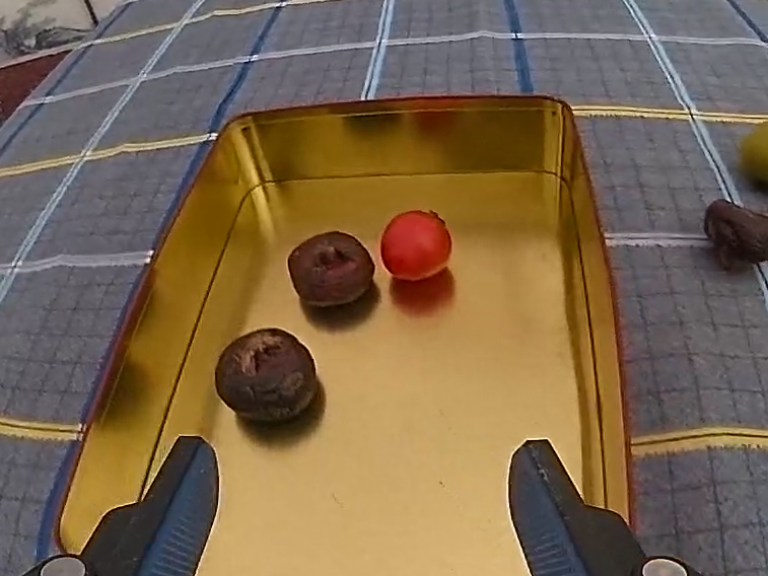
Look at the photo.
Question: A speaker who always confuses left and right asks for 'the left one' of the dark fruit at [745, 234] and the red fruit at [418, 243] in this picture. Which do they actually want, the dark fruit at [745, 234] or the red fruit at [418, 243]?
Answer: the dark fruit

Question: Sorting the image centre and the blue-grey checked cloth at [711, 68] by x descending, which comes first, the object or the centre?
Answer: the object

